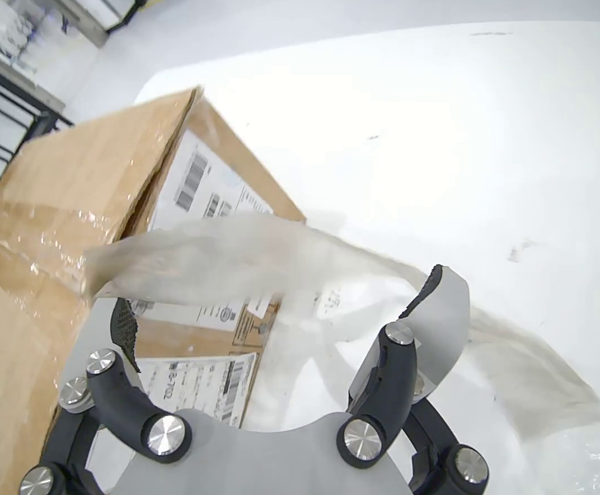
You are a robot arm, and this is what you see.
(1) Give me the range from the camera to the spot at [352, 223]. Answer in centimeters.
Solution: ~25.0 cm
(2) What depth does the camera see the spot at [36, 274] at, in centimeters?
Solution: ~15.9 cm
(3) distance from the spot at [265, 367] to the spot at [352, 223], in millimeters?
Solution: ~152 mm
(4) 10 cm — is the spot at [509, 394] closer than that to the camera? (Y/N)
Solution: N
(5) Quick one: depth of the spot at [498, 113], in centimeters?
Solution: ~22.7 cm
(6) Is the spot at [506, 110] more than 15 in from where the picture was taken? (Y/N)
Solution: N
